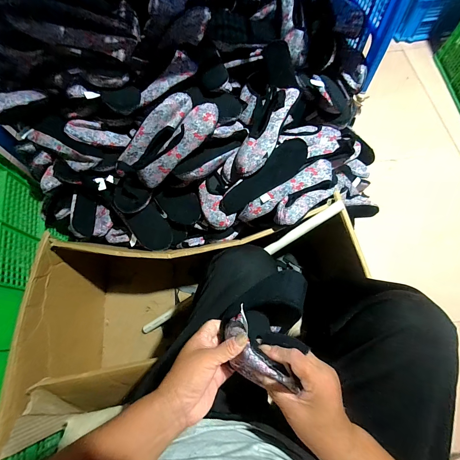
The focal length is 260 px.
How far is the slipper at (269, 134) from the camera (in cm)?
65.0
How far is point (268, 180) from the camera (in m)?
0.66
